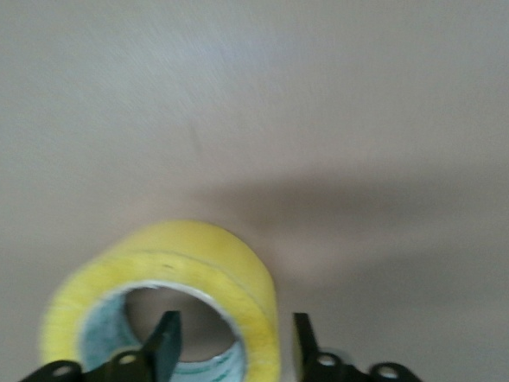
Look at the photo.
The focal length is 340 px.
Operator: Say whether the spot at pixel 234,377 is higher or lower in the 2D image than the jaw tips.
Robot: lower
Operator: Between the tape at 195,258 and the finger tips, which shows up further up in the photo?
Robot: the tape at 195,258
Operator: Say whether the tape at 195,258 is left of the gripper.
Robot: yes
